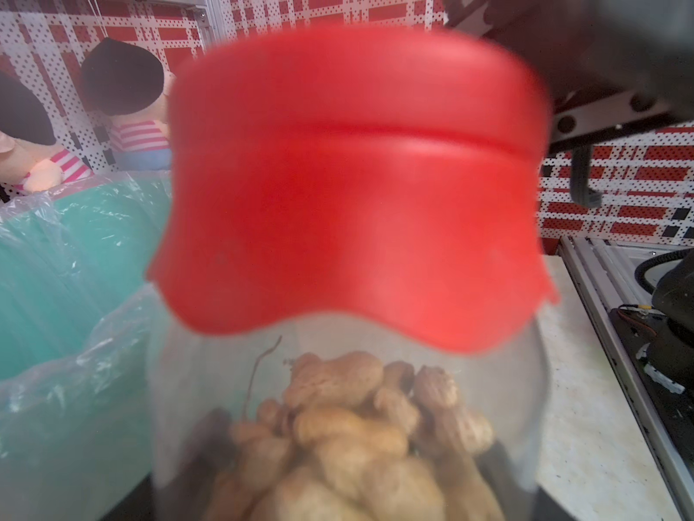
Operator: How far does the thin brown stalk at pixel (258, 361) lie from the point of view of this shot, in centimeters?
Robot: That's 5.2 centimeters.
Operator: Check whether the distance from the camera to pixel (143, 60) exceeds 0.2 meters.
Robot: Yes
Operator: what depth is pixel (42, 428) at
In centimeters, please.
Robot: It's about 8.1 centimeters away.
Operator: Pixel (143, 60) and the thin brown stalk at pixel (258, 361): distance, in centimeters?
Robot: Best guess: 52.7 centimeters.
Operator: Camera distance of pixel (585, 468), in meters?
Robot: Looks like 0.297 meters.
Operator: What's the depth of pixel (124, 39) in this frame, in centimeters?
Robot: Depth: 45.8 centimeters.
